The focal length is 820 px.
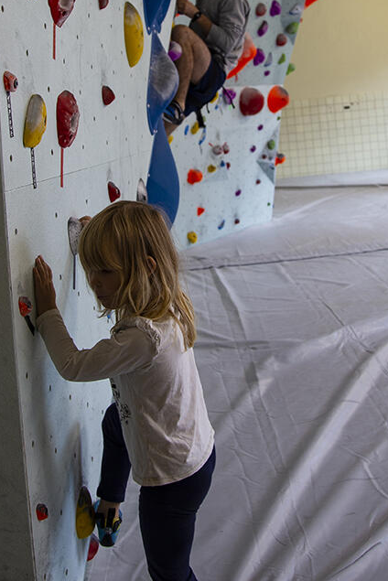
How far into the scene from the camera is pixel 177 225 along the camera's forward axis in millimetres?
6385

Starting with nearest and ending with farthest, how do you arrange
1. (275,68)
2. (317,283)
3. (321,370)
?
(321,370), (317,283), (275,68)

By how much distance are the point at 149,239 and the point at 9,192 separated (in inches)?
12.5

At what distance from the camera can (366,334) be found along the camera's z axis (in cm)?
394

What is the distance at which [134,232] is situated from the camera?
5.14ft

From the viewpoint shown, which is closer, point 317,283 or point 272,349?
point 272,349

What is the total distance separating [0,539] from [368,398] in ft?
6.36

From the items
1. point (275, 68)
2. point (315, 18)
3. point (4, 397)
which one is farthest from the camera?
point (315, 18)

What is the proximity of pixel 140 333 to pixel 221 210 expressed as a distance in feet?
18.2

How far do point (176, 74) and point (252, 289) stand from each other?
1.95m

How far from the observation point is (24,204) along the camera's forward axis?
145 cm

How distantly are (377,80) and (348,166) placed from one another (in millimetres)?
1430

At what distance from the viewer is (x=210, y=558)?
6.91 ft

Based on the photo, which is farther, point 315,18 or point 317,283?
point 315,18

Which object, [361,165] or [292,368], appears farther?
[361,165]

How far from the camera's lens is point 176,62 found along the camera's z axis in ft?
13.6

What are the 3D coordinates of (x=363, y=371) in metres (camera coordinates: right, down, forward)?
(0.70, 0.33, 3.37)

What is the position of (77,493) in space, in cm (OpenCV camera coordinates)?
(-26, 45, 192)

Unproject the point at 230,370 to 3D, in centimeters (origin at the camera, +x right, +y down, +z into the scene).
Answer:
(16, 34, 362)

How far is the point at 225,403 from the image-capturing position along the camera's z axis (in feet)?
10.6

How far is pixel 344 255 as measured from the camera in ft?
19.2

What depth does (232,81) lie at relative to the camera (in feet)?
22.0

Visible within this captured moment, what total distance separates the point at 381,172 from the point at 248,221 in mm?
5316
